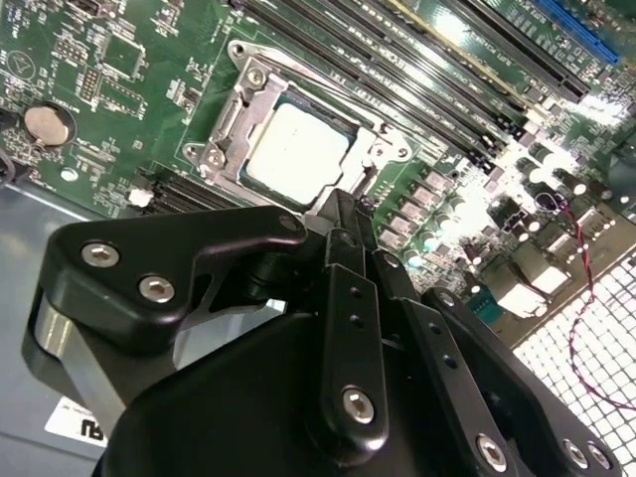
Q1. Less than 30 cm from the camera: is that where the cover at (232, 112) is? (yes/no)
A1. Yes

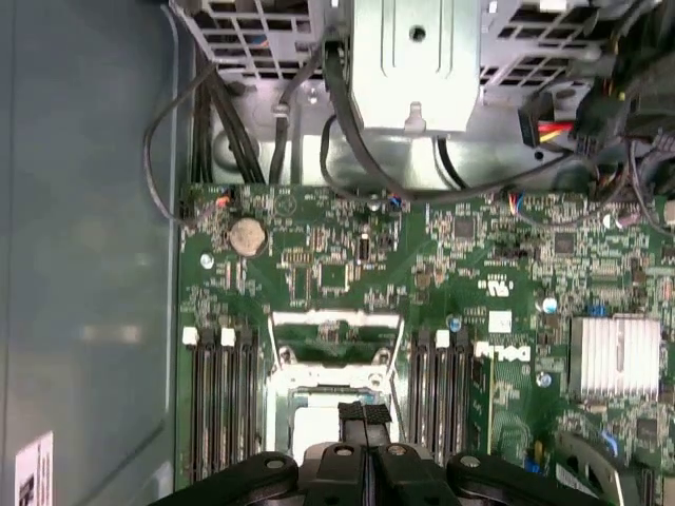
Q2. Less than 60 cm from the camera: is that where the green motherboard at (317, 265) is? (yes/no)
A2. Yes

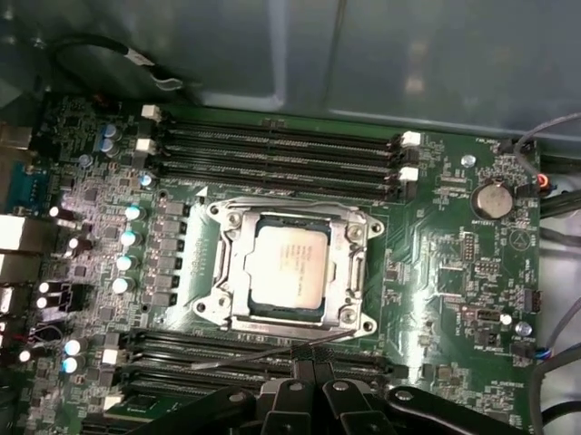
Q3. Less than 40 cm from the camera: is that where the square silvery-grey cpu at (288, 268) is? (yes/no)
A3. Yes

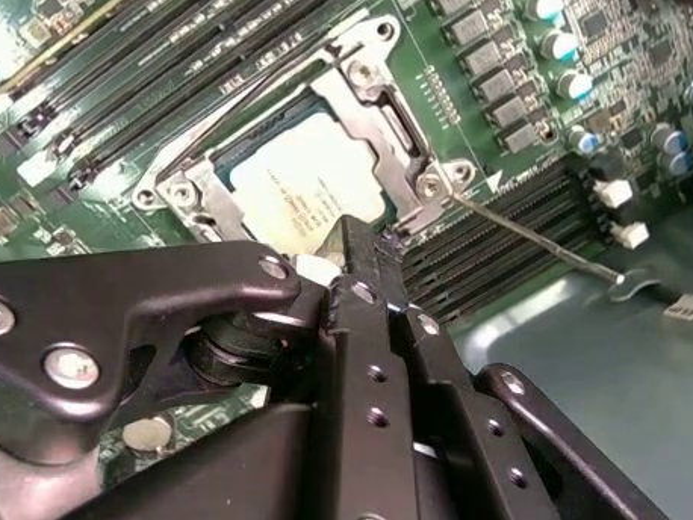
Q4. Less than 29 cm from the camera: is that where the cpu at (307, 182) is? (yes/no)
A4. Yes

